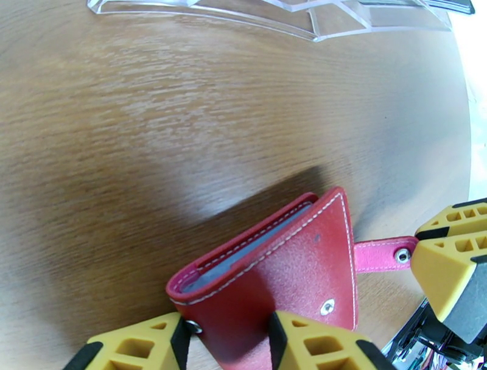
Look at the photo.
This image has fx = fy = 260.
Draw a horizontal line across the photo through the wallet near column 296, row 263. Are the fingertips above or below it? below
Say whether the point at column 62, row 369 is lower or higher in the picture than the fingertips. lower
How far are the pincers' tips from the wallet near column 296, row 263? 0.030 meters
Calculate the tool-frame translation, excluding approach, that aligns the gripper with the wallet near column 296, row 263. right 0.020 meters; up 0.021 meters
